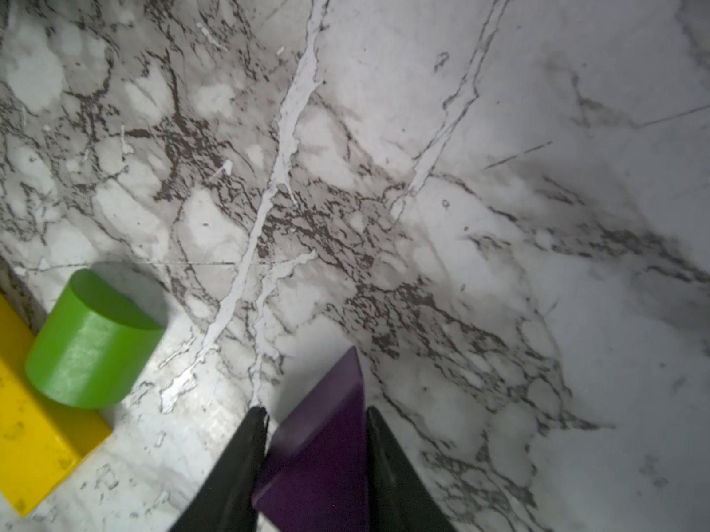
With y measured downward from the top of the image, whose center has the lower y number, the purple triangle or the green stub?
Answer: The green stub
Looking at a transparency of this image from the side where it reads correctly, is the green stub to the left or right?
Answer: Left
Would a coin placed midway between the green stub and the purple triangle be on the right of the purple triangle in the photo?
Answer: No
